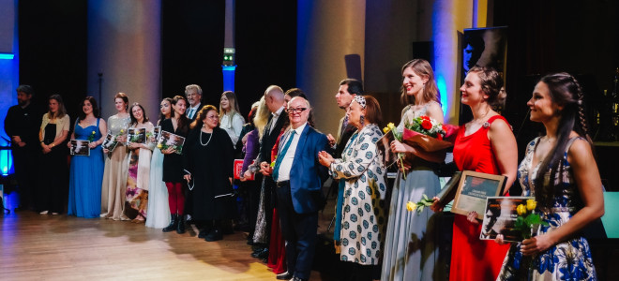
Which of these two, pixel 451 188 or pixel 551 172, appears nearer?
pixel 551 172

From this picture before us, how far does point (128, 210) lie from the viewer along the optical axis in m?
7.56

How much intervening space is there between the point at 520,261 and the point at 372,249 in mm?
1666

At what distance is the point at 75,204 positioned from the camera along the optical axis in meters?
7.83

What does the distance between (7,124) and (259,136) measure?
15.7 ft

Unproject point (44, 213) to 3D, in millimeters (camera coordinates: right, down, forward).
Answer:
(-3884, 1066, 7898)

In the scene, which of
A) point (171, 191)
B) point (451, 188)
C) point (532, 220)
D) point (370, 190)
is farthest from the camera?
point (171, 191)

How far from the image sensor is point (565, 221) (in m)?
2.19

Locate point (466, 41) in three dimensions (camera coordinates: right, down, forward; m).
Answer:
(2.32, -1.46, 7.95)

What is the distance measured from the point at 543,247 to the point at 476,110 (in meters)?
1.01

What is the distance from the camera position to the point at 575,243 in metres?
2.17

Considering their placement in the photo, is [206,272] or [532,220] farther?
[206,272]

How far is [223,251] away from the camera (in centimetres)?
584

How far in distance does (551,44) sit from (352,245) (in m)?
6.62

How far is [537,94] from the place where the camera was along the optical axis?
2.29 metres

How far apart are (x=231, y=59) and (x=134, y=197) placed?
26.5 ft

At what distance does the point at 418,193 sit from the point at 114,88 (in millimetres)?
7599

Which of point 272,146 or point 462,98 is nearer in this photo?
point 462,98

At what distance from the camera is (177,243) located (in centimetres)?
619

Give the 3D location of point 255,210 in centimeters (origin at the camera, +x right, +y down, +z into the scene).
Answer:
(-59, 76, 587)

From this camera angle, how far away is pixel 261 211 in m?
5.54

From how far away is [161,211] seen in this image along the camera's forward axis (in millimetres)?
7066

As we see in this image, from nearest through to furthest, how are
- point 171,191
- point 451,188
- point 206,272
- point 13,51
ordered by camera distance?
point 451,188, point 206,272, point 171,191, point 13,51
